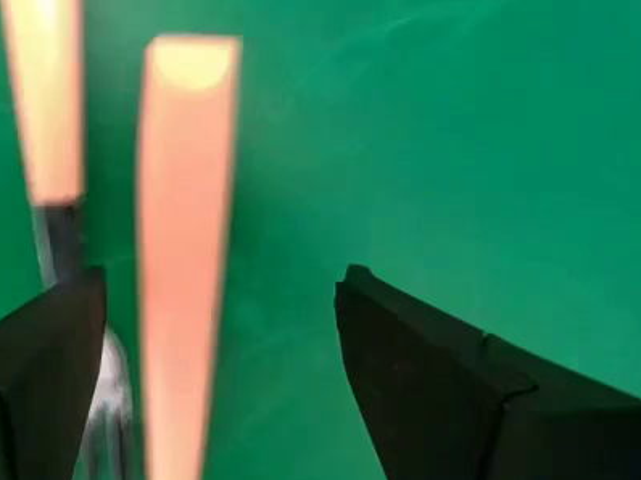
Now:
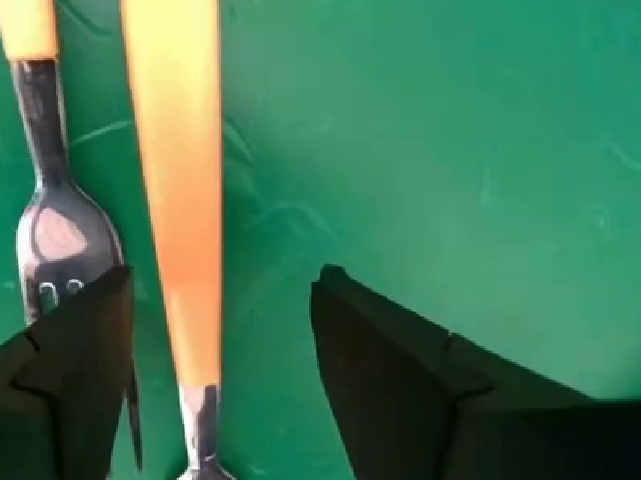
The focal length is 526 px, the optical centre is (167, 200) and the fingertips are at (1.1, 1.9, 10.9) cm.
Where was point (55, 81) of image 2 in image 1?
[75, 220]
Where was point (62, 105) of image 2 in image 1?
[82, 236]
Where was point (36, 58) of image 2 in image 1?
[57, 205]
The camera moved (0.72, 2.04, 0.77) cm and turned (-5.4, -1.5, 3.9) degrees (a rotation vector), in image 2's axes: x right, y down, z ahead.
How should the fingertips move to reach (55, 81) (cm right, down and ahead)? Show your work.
Match in image 1: (75, 220)
Lens distortion: small
Corrected for the turn = (75, 220) rotated by (5.4, 1.5, -3.9) degrees = (89, 176)
Parallax in y = 176 - 81 = 95 px
Pixels from centre = 176 - 200 = -24 px
Depth = (focal length * move down - pixels from centre * move ahead) / parallax = (526 * 2.04 - (-24) * 0.77) / 95 = (1073.04 - (-18.48)) / 95 = 1091.52 / 95 = 11.5 cm
Right of the camera = (x - centre x) * depth / focal length = (55 - 167) * 11.5 / 526 = -2.4 cm
Down from the camera = (y - centre y) * depth / focal length = (81 - 200) * 11.5 / 526 = -2.6 cm
Offset = (right, down, depth) - fingertips = (-2.4, -2.6, 11.5) - (1.1, 1.9, 10.9) = (-3.5, -4.5, 0.6) cm
Between the fingers? no
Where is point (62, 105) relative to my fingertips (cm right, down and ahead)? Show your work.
Match in image 1: (82, 236)
Lens distortion: small
Corrected for the turn = (82, 236) rotated by (5.4, 1.5, -3.9) degrees = (97, 192)
Parallax in y = 192 - 105 = 87 px
Pixels from centre = 192 - 200 = -8 px
Depth = (focal length * move down - pixels from centre * move ahead) / parallax = (526 * 2.04 - (-8) * 0.77) / 87 = (1073.04 - (-6.16)) / 87 = 1079.2 / 87 = 12.4 cm
Right of the camera = (x - centre x) * depth / focal length = (62 - 167) * 12.4 / 526 = -2.5 cm
Down from the camera = (y - centre y) * depth / focal length = (105 - 200) * 12.4 / 526 = -2.2 cm
Offset = (right, down, depth) - fingertips = (-2.5, -2.2, 12.4) - (1.1, 1.9, 10.9) = (-3.6, -4.1, 1.5) cm
Between the fingers? no
